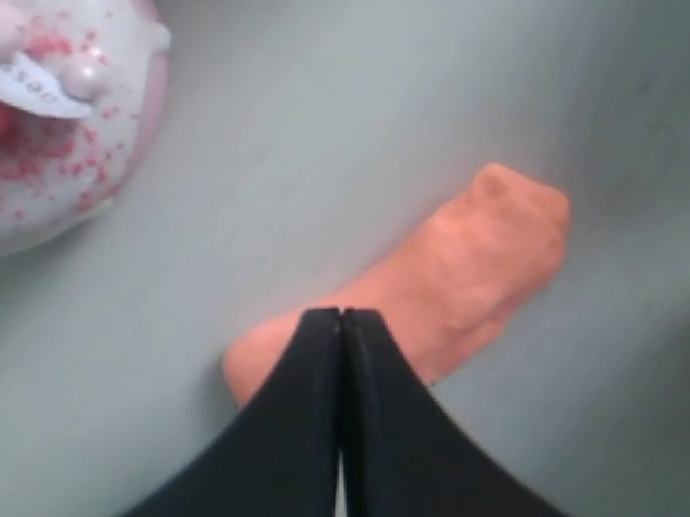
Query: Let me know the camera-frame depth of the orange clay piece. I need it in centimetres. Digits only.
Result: 14.6
